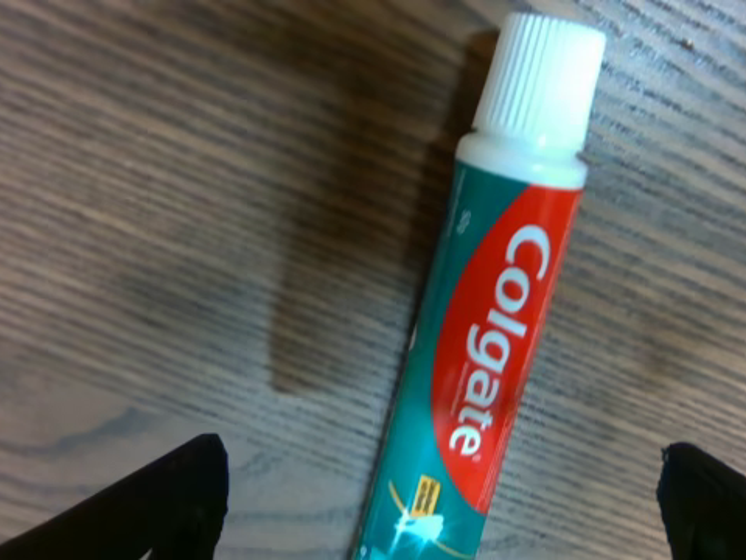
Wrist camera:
How much higher or lower than the tool line is the toothpaste tube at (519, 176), as seen by the wrist camera, in metres?
0.053 m up
Work out how far left or right the toothpaste tube is from the claw. (in metres)
0.012 m to the right
